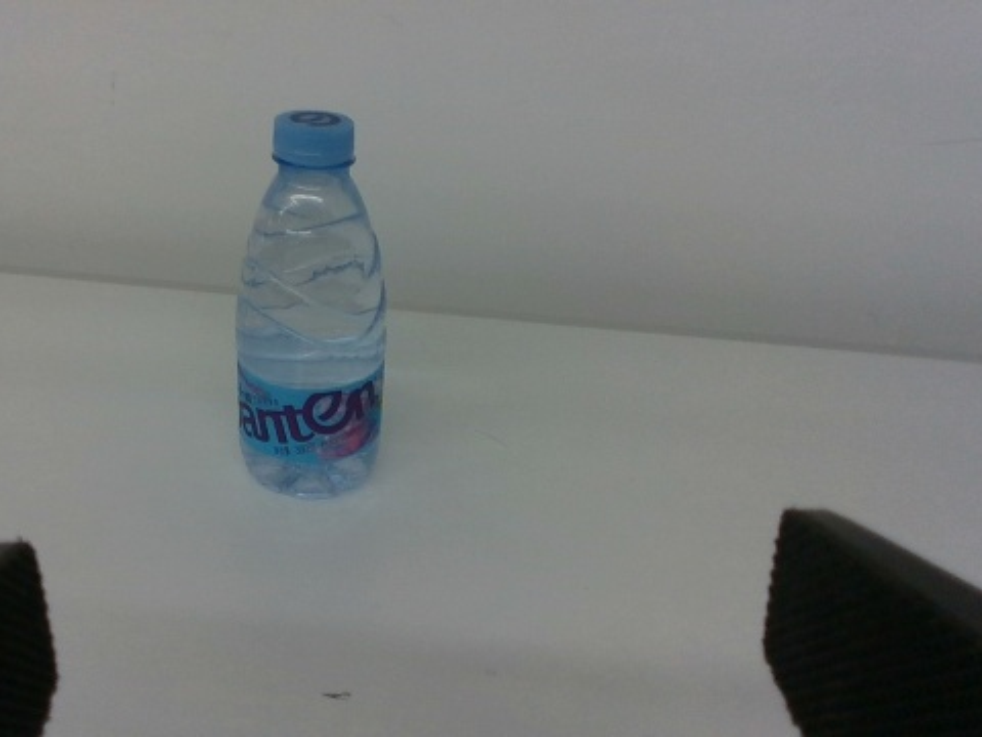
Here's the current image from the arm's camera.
Prompt: Along the approach direction, how far must the gripper still advance to reach the bottle, in cm? Digits only.
Response: 24.4

Prompt: Work out how far left or right the bottle is from the claw. Answer in cm. Digits only. Use signs: + is left.
Response: +3.2

